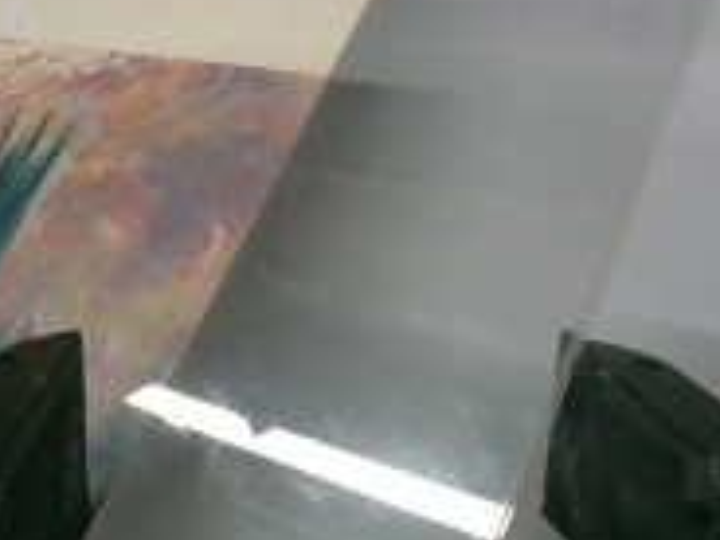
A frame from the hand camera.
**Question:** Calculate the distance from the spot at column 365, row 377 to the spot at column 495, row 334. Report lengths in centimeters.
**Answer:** It's about 2.2 centimeters.

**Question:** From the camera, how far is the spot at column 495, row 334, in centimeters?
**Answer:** Close to 13.7 centimeters.

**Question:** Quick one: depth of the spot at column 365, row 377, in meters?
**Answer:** 0.131 meters.

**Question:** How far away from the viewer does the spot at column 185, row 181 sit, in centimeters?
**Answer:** Close to 12.6 centimeters.

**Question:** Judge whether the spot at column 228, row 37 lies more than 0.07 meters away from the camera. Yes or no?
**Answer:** Yes.

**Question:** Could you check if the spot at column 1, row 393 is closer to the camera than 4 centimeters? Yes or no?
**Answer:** No.

